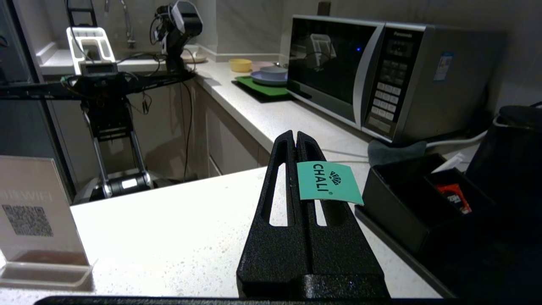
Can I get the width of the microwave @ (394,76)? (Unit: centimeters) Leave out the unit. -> 25.4
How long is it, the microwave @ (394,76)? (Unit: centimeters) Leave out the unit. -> 54.8
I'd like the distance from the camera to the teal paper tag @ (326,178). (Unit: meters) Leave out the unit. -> 0.094
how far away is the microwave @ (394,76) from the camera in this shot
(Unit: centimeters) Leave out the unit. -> 59.2
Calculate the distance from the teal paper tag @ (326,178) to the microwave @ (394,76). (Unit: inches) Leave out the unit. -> 23.0
